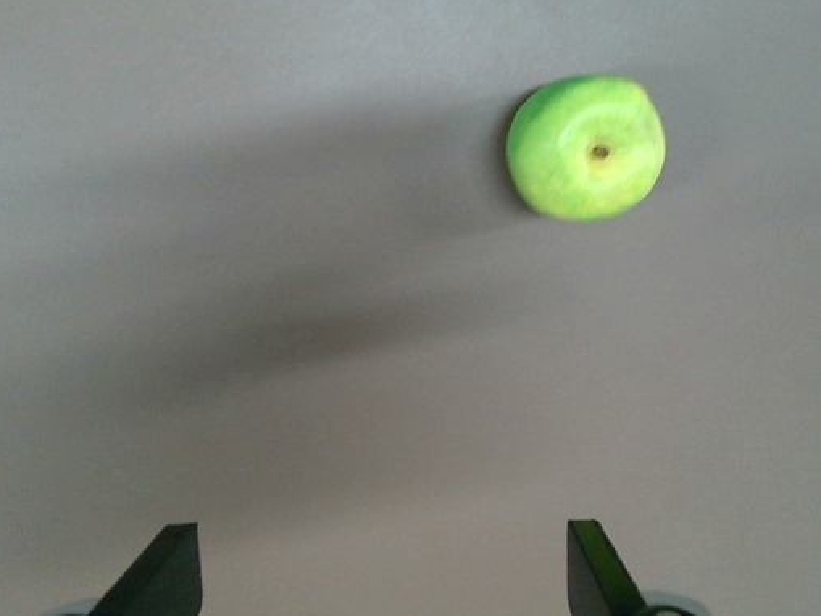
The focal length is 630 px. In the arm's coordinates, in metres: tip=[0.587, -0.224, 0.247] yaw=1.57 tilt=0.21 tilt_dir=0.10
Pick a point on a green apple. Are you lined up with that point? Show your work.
Green apple: pixel (587, 134)
Spot straight below the gripper: (394, 272)
Offset right in the image ≈ 0.103 m
Offset up in the image ≈ 0.088 m
Image right, in the arm's axes = (cos(yaw), sin(yaw)) = (cos(1.57), sin(1.57)) = (0.001, 1.000)
Image up, in the arm's axes = (-sin(yaw), cos(yaw)) = (-1.000, 0.001)
Move = offset right * image right + offset up * image up = 0.103 * (0.001, 1.000) + 0.088 * (-1.000, 0.001) = (-0.088, 0.103) m
Goal = tip + move = (0.587, -0.224) + (-0.088, 0.103) = (0.499, -0.121) m
Length of the move = sqrt((-0.088)^2 + 0.103^2) = 0.135 m
Lined up (within 0.02 m)? 0.135 >= 0.02, so no
